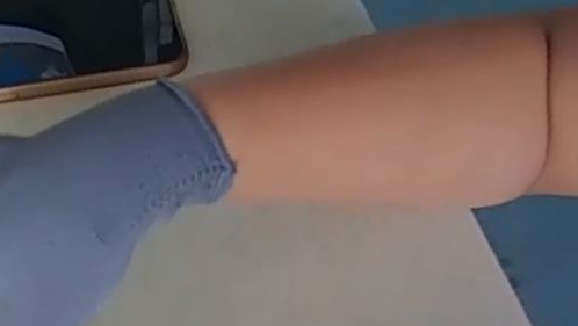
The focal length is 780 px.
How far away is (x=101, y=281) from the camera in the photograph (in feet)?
0.78

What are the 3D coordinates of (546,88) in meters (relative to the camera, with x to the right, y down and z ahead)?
(0.104, -0.030, 0.330)

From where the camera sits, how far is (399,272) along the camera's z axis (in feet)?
1.07

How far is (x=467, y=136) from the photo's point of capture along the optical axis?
0.32m

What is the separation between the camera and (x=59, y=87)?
14.76 inches

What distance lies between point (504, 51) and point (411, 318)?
0.11m

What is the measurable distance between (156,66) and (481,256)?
17.6 centimetres

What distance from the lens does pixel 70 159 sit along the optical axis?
240 millimetres

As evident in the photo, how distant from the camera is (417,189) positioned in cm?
32.1

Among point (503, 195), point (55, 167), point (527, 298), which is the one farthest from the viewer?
point (527, 298)

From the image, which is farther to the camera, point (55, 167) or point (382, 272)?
point (382, 272)

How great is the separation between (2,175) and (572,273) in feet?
1.90

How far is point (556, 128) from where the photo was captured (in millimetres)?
334

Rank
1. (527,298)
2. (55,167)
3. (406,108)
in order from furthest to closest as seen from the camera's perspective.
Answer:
1. (527,298)
2. (406,108)
3. (55,167)

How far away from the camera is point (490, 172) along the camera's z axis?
1.103 ft

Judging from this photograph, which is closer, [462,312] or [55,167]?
[55,167]

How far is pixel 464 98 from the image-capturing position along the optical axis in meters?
0.31

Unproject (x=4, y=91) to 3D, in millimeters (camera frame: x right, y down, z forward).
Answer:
(-138, -35, 369)

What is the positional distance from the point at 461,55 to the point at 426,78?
22 mm

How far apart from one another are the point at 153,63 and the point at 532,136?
7.02 inches

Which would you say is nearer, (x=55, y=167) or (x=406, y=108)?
(x=55, y=167)

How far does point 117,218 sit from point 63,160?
26 millimetres

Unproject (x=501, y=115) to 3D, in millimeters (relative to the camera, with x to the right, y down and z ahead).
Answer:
(85, -19, 324)
